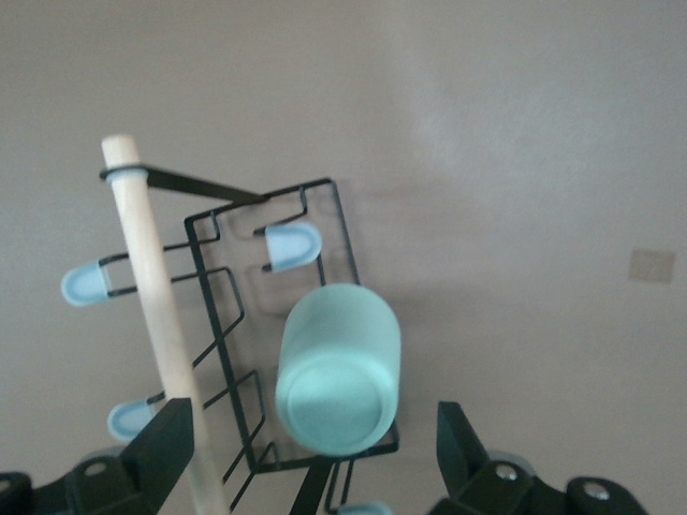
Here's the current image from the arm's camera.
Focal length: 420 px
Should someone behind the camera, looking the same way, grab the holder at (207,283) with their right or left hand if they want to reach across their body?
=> Right
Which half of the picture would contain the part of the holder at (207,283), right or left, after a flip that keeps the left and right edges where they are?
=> Left
